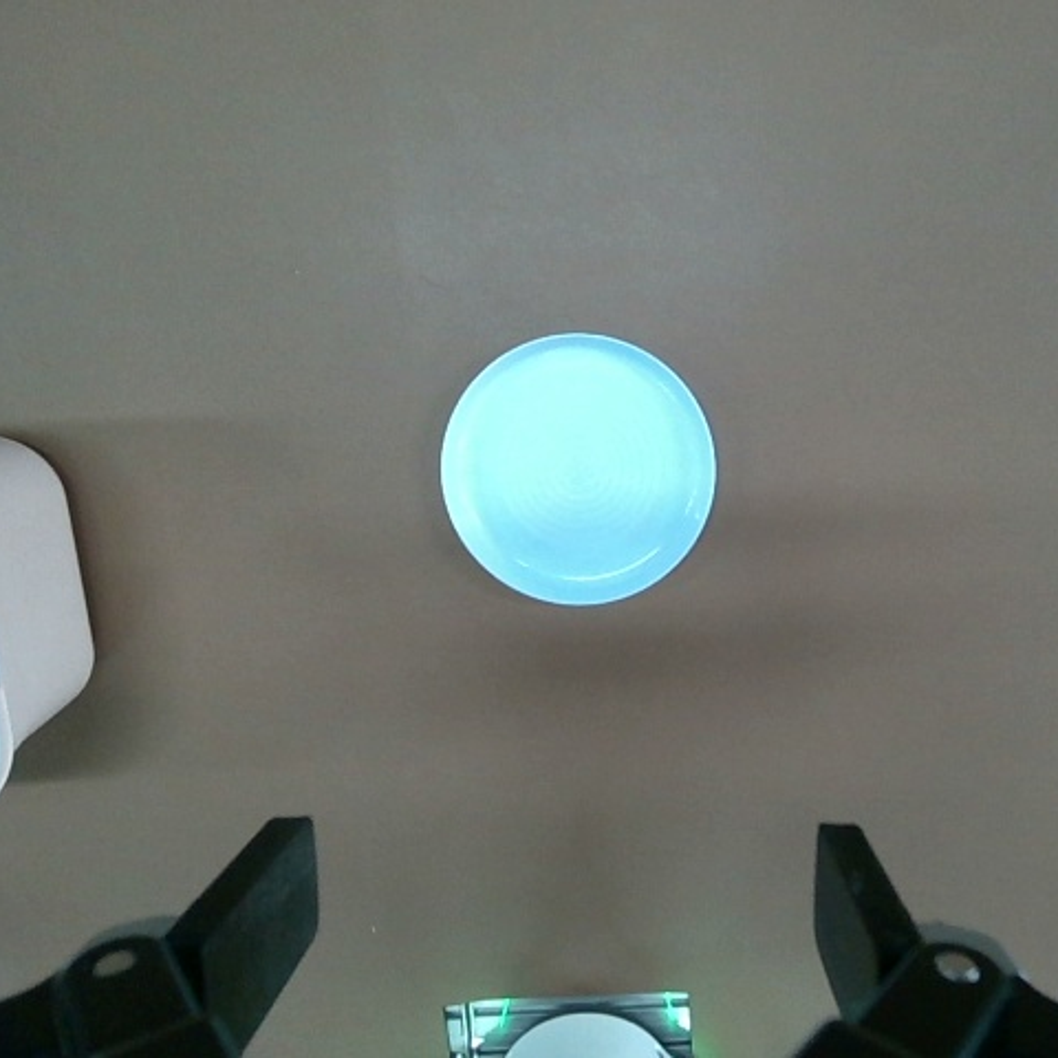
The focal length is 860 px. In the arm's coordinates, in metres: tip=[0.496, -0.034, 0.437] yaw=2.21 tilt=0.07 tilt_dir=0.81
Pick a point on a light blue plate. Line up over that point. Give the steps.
Light blue plate: pixel (578, 446)
Going straight down, the gripper lands at: (601, 500)
Offset right in the picture ~ -0.015 m
Offset up in the picture ~ 0.039 m
Picture right, in the arm's axes = (cos(yaw), sin(yaw)) = (cos(2.21), sin(2.21)) = (-0.597, 0.803)
Picture up, in the arm's axes = (-sin(yaw), cos(yaw)) = (-0.803, -0.597)
Move = offset right * picture right + offset up * picture up = -0.015 * (-0.597, 0.803) + 0.039 * (-0.803, -0.597) = (-0.022, -0.035) m
Target = tip + move = (0.496, -0.034) + (-0.022, -0.035) = (0.474, -0.069) m
Distance to move = sqrt((-0.022)**2 + (-0.035)**2) = 0.041 m
Lined up already (within 0.02 m)? 0.041 >= 0.02, so no
